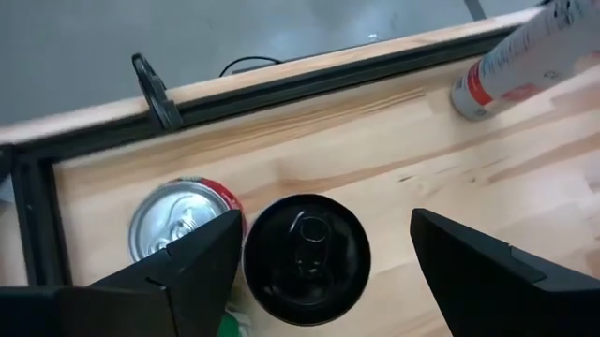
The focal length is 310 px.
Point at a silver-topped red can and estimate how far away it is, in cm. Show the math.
Location: (180, 220)
Opposite edges: (129, 233), (223, 186)
Size in the image = sqrt((223 - 129)^2 + (233 - 186)^2) = 105 px
True size: about 5.3 cm
Depth = focal length * true size / size in the image = 310 * 5.3 / 105 = 15.6 cm
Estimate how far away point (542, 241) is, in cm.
31.1
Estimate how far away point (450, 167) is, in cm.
31.7
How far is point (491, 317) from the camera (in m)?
0.069
